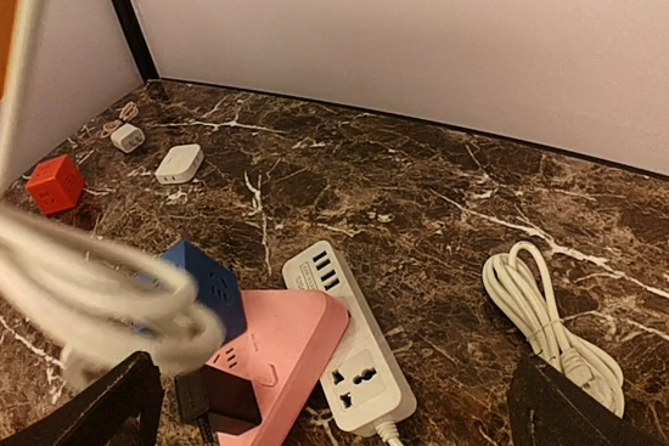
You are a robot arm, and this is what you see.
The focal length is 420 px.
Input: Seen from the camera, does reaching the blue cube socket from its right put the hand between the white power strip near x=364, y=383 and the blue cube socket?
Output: yes
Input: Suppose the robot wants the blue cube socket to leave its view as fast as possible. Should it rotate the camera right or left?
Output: right
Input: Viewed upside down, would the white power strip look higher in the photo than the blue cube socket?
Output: yes
